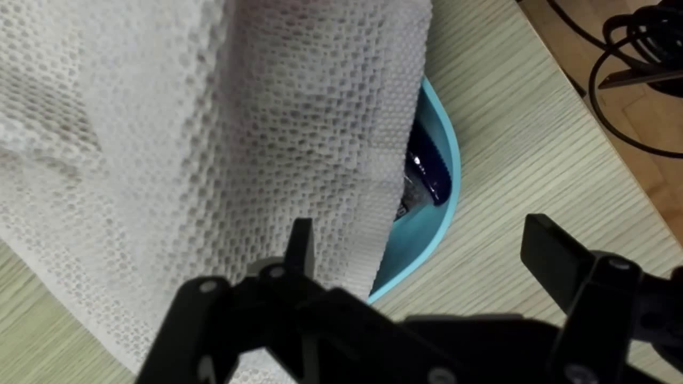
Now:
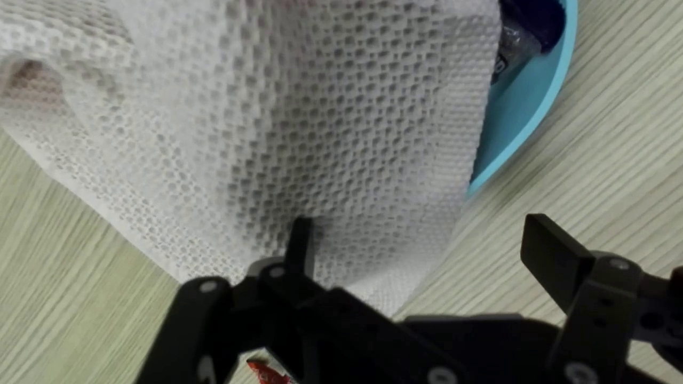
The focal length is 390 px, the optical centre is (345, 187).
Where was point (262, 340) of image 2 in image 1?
on the gripper
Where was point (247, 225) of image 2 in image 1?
hidden
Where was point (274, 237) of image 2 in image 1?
hidden
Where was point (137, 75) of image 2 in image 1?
[100, 175]
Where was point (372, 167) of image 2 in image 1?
hidden
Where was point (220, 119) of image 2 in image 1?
[168, 243]
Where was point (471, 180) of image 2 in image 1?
[370, 294]
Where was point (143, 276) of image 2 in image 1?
[60, 327]
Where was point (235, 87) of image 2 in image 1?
[186, 224]
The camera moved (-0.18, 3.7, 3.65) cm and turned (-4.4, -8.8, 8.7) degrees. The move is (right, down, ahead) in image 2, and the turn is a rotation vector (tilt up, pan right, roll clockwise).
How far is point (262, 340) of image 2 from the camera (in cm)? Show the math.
Match in image 1: it moves with the camera, so can't triangulate
Estimated depth ≈ 11.3 cm
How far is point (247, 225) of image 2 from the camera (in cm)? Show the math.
Match in image 1: hidden, so can't triangulate
Estimated depth ≈ 14.2 cm
